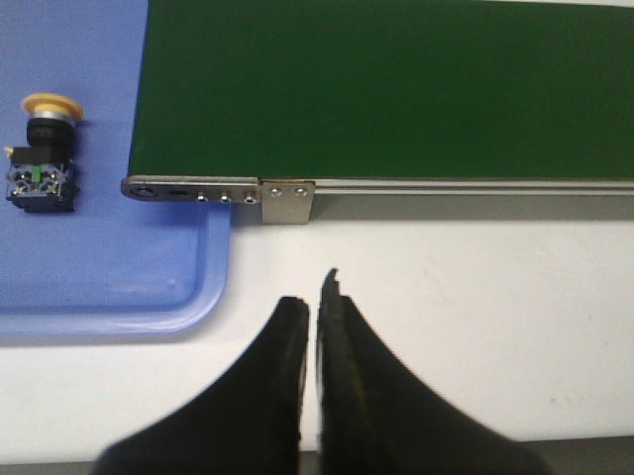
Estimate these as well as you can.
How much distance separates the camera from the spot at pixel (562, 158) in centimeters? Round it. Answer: 31 cm
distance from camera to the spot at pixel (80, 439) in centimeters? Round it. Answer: 29 cm
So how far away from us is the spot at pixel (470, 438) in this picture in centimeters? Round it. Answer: 6 cm
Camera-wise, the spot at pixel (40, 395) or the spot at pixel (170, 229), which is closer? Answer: the spot at pixel (40, 395)
